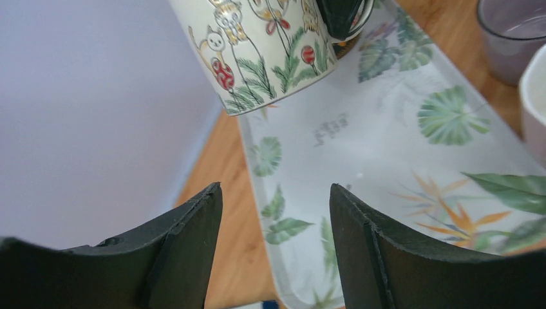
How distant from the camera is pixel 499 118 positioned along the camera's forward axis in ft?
0.884

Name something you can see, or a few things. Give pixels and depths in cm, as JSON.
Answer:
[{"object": "tray", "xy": [387, 149], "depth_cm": 33.6}, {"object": "mug", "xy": [270, 45], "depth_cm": 17.7}]

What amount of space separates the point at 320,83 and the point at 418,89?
0.148 meters

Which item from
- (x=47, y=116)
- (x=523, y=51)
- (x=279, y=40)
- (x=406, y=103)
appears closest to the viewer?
(x=279, y=40)

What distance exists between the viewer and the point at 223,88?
0.195 m

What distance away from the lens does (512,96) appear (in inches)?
10.96

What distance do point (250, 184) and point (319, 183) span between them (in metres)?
0.138

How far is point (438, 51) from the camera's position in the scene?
32.2 centimetres

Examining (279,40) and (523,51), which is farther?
(523,51)

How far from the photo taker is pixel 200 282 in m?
0.106

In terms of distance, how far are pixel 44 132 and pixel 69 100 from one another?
6.2 cm

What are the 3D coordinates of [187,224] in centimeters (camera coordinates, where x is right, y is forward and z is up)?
(-2.9, 9.0, -2.2)

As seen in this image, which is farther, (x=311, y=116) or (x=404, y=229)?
(x=311, y=116)

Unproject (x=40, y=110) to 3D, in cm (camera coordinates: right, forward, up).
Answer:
(-36.1, 41.8, 7.1)

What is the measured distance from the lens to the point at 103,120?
47.8 cm

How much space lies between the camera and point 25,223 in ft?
1.490

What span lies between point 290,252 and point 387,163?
0.173 m

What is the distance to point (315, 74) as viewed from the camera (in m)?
0.192
